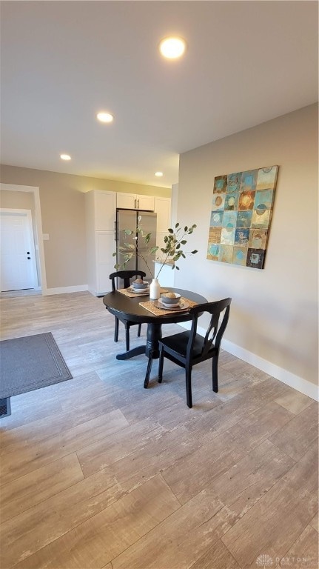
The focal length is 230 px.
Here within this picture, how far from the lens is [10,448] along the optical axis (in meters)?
1.55

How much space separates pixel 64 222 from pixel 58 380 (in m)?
3.58

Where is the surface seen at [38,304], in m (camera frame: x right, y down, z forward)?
(-2.25, 0.38, 4.37)

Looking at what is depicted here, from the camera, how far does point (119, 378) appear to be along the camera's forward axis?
2291 mm

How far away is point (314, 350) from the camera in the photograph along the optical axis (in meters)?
2.08

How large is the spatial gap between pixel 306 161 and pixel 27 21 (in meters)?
2.10

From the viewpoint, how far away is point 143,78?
1.67 meters

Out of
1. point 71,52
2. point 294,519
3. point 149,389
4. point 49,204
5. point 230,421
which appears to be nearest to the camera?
point 294,519

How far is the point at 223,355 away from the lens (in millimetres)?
2791

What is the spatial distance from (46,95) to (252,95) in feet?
5.43

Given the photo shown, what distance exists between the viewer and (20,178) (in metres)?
4.30

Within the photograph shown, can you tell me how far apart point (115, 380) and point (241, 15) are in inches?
104

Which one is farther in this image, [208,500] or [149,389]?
[149,389]

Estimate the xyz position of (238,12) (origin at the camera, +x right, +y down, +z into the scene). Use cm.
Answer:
(38, -132, 113)

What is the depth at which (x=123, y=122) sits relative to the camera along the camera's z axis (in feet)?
7.73

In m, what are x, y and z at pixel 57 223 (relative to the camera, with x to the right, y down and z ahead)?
(-2.09, -1.25, 4.80)

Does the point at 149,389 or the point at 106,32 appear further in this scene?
the point at 149,389

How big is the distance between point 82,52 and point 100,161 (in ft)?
7.93

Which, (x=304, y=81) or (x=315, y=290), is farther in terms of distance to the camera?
(x=315, y=290)

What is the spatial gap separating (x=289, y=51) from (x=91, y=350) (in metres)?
3.02

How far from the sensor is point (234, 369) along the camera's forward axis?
251 centimetres

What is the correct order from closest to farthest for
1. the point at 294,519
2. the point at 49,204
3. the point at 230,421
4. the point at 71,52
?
1. the point at 294,519
2. the point at 71,52
3. the point at 230,421
4. the point at 49,204

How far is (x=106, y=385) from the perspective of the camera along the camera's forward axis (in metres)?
2.18
